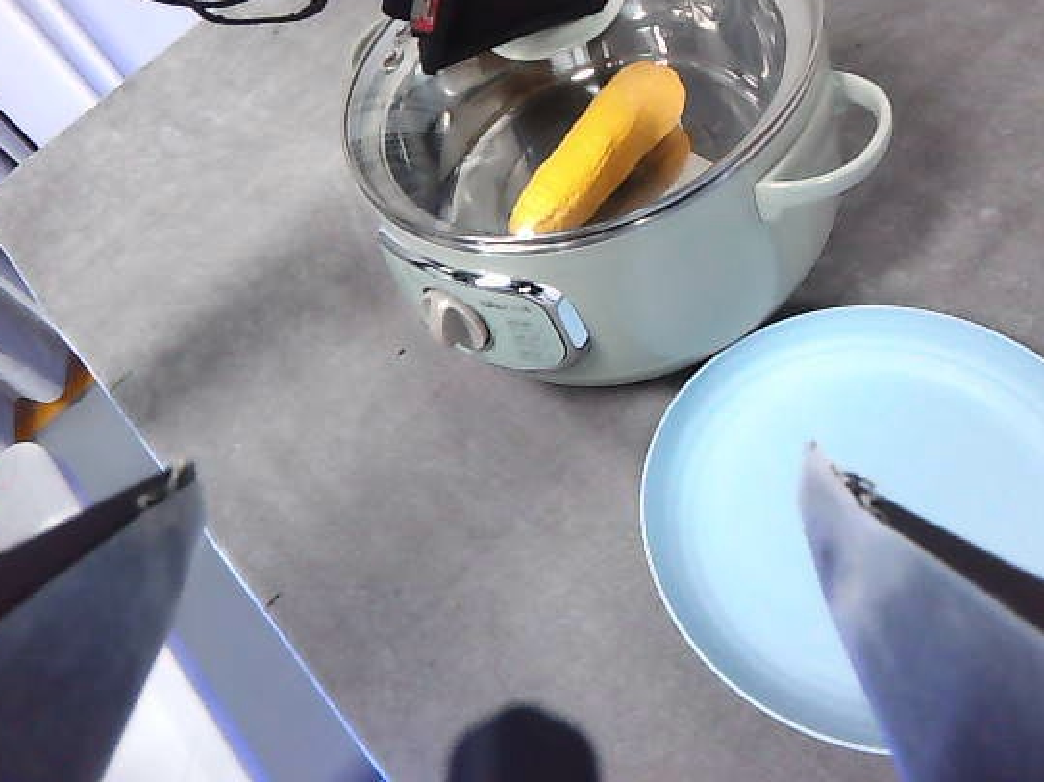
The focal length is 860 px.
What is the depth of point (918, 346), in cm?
41.5
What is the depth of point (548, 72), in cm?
51.4
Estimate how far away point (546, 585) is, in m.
0.422
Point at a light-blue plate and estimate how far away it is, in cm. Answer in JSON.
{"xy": [923, 402], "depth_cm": 40.8}
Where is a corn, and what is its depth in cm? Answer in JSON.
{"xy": [633, 114], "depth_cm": 46.4}
